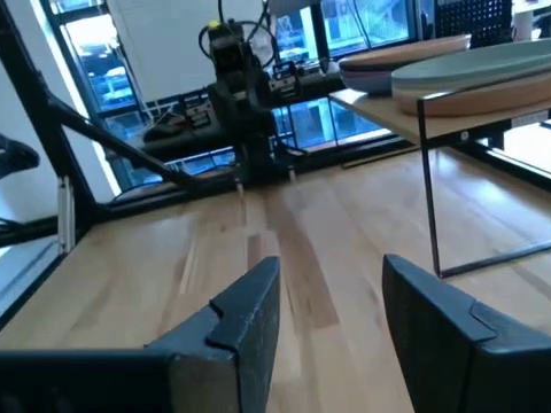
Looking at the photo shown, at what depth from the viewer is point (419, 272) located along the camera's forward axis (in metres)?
0.090

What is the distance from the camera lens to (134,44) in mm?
3009

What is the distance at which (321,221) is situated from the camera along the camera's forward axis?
54.8 centimetres

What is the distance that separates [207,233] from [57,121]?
356 mm

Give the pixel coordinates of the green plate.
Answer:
[491,63]

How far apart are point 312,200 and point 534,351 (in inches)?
22.95

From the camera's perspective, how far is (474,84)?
32.6 cm

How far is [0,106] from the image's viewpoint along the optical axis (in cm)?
250.7

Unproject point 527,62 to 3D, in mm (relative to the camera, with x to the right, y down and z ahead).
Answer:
(219, -125, 308)

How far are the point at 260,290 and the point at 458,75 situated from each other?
332mm

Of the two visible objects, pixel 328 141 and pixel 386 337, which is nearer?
pixel 386 337

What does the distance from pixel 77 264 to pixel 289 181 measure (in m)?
0.395

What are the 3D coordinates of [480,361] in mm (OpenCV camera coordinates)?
(33, 25, 57)

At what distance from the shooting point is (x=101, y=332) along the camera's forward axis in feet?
1.382

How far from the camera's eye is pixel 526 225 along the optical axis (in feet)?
1.362

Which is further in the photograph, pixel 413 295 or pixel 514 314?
pixel 514 314

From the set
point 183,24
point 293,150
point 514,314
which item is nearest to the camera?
point 514,314

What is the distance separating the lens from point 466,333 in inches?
2.40
